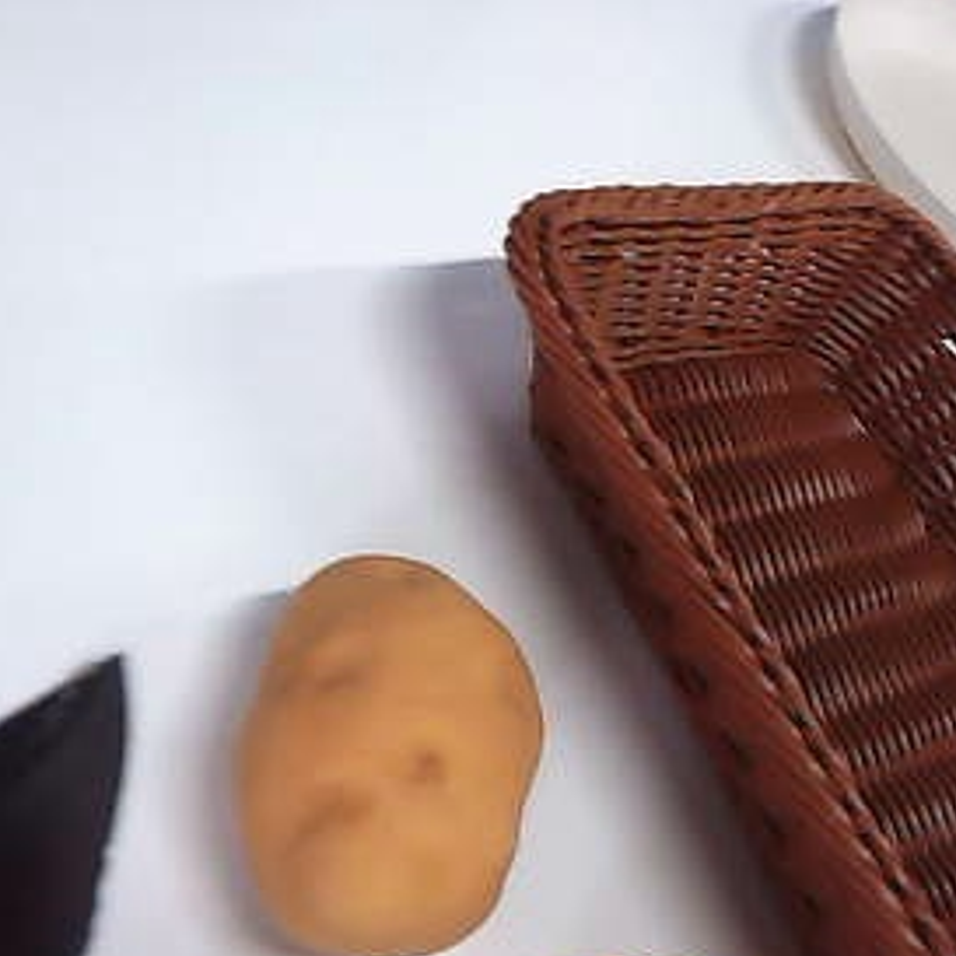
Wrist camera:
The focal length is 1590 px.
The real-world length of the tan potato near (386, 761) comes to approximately 8.4 centimeters.
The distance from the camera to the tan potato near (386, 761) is 31.8 centimeters.
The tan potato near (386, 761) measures 6.0 centimeters across.
